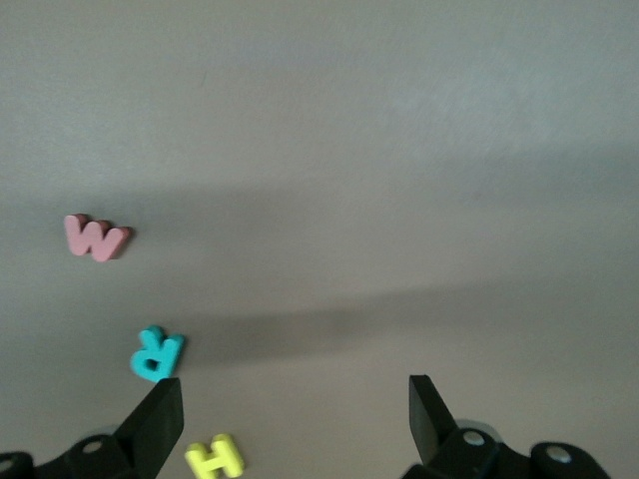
Operator: Please tell me the depth of pixel column 527, row 459 as seen from the camera. Measure in metres. Round it.
Robot: 0.10 m
Operator: Guess how far pixel column 199, row 191 is from the lens. Measure in metres. Round it.
Robot: 0.24 m
Operator: How far away does pixel column 5, row 188 sit from the point where this was shot? Measure in metres. Round it.
Robot: 0.24 m
Operator: What distance is pixel column 132, row 208 from the camera at? Measure in metres. Round it.
Robot: 0.24 m
Operator: Can you tell how far pixel column 116, row 339 is from the camera? Measure in metres. Round it.
Robot: 0.26 m
